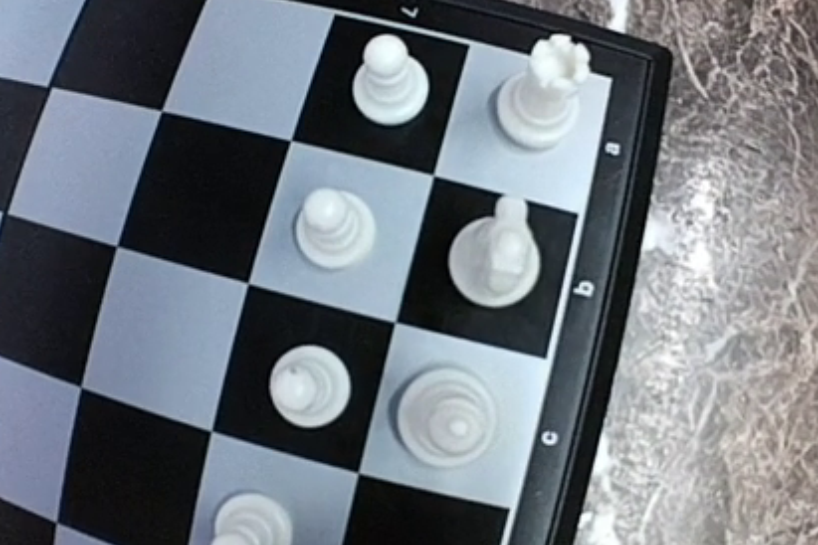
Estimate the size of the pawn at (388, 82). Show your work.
Physical size ≈ 1.5 cm
Edges: (361, 110), (413, 58)
Apparent size = √((413 − 361)² + (110 − 58)²) = 74 px
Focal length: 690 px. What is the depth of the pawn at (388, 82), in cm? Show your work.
Depth = focal length × physical size ÷ apparent size = 690 × 1.5 ÷ 74 = 14.0 cm
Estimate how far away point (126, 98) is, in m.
0.138
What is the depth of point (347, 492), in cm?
13.1
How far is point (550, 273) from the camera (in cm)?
14.1
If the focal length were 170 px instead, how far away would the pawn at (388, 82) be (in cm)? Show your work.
Depth = focal length × physical size ÷ apparent size = 170 × 1.5 ÷ 74 = 3.4 cm
